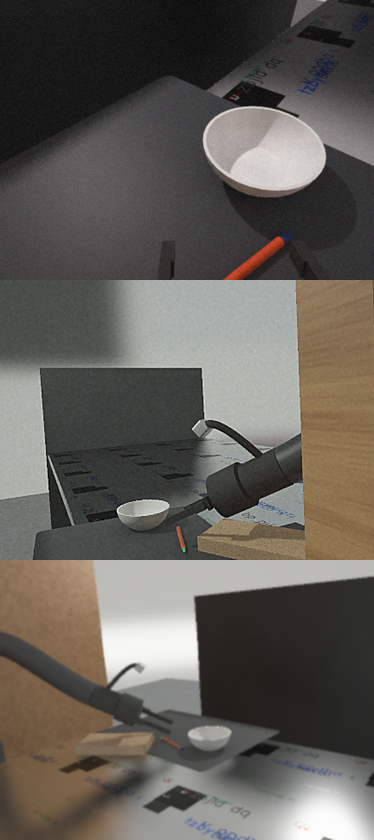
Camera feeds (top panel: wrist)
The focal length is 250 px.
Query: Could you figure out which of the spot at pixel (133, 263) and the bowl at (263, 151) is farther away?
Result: bowl at (263, 151)
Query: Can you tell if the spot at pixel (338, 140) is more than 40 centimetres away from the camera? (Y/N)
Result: N
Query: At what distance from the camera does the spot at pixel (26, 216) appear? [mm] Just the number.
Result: 229
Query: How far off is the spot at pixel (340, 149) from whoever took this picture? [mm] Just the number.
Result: 284
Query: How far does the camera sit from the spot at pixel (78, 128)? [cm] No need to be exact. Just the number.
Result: 32
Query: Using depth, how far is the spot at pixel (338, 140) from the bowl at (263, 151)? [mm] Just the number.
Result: 97
